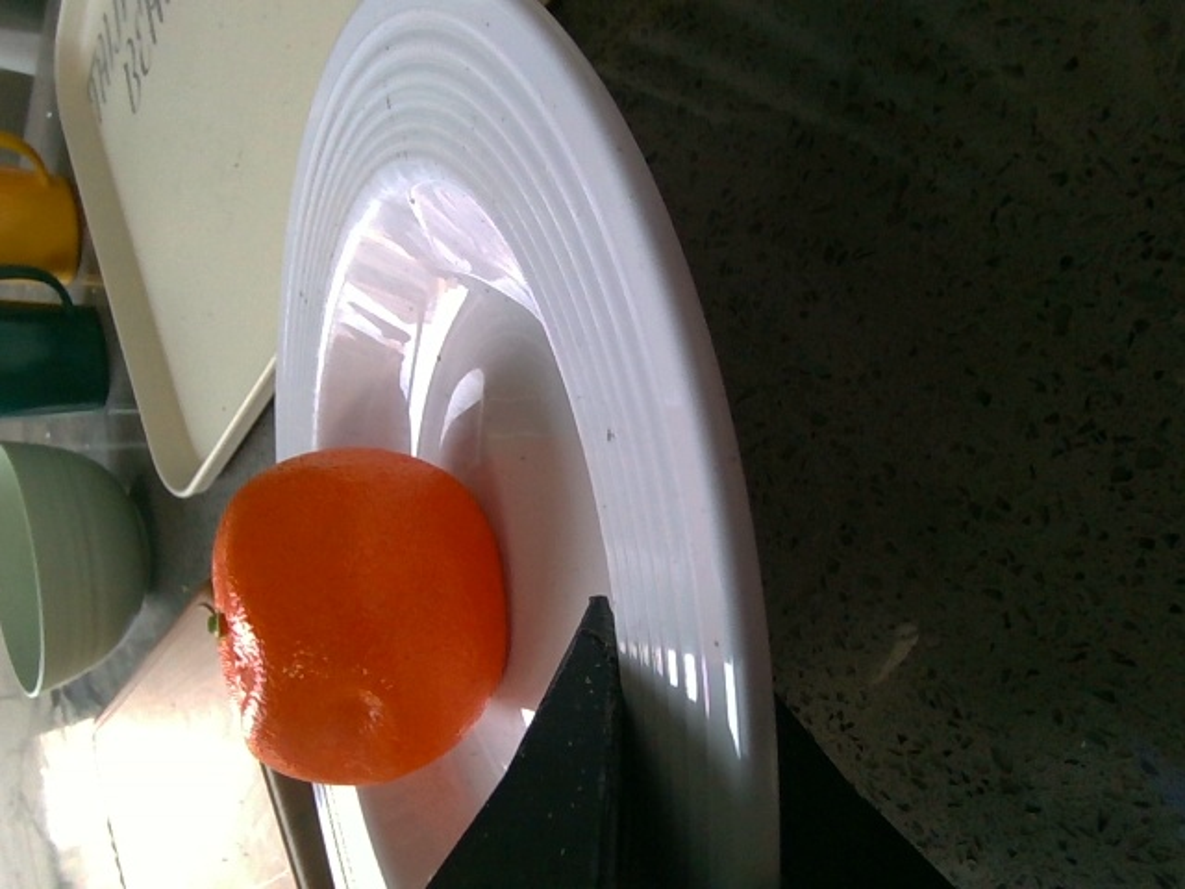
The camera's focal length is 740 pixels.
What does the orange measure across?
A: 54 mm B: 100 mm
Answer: A
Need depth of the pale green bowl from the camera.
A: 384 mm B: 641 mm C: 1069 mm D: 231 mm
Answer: A
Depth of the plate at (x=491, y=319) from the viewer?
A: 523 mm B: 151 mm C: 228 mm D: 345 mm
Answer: B
